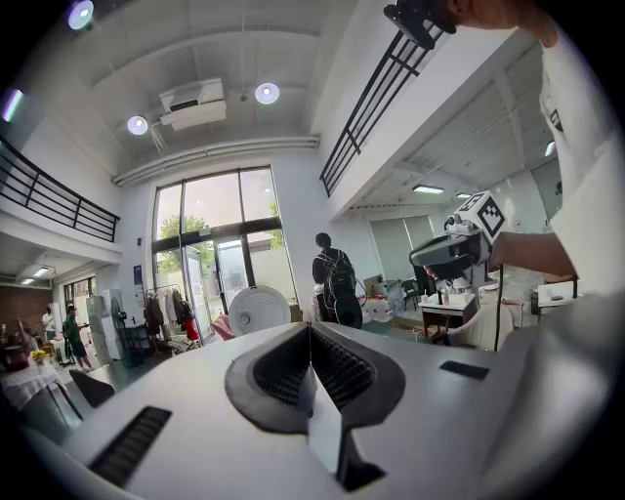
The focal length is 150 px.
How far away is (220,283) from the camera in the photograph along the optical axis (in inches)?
118.09

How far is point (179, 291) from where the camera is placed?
97.19 inches

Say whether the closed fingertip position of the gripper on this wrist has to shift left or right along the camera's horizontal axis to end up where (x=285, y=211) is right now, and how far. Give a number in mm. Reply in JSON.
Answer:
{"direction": "left", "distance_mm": 537}

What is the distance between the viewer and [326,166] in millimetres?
3334

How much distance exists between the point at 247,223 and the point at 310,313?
8.480 feet

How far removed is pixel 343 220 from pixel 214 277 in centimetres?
344.4

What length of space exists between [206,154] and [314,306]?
4.436 meters

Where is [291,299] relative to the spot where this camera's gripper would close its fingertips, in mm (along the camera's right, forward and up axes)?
(-386, 3231, -1099)

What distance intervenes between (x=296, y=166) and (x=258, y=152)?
3.865 ft

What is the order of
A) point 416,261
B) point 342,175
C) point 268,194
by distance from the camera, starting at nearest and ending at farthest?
1. point 416,261
2. point 342,175
3. point 268,194

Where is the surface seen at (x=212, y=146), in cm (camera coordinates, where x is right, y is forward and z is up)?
(-235.0, 281.4, 256.2)

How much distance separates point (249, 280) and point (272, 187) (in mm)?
2478

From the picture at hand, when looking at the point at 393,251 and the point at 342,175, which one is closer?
the point at 342,175

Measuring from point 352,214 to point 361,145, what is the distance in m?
1.804

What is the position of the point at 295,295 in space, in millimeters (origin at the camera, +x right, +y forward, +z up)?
(-287, 3366, -1063)

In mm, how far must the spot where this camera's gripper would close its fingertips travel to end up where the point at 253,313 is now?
584

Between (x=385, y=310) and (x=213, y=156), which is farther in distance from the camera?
(x=213, y=156)

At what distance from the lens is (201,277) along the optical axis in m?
3.129

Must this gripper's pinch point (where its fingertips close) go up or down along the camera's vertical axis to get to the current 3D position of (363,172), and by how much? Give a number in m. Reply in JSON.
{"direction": "up", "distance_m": 1.299}

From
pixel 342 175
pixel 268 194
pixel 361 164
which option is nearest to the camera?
pixel 361 164

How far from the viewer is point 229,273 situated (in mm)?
3108

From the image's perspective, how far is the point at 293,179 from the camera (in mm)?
3620

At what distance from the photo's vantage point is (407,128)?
1.163m

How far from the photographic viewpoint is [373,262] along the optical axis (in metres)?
3.616

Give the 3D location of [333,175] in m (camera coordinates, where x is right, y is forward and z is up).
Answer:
(0.619, 3.269, 1.800)

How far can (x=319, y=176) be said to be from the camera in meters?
3.692

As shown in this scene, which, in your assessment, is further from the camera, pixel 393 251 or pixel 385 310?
pixel 393 251
